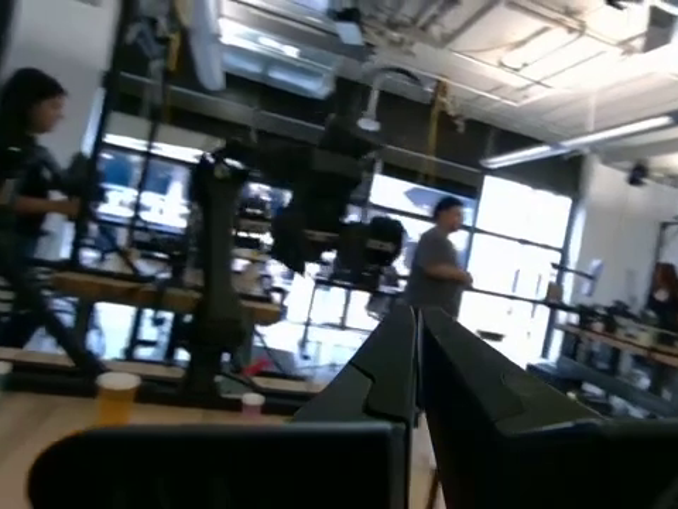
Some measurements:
What depth does the camera see point (595,180) at?
Answer: 4.57 m
distance from point (595,180) to point (26,45)?
Answer: 4.87 m
Looking at this photo, what's the depth of point (26,45)?
Answer: 2.90 m
Estimate the distance that separates point (519,303) and point (551,91).
Answer: 2.08 m
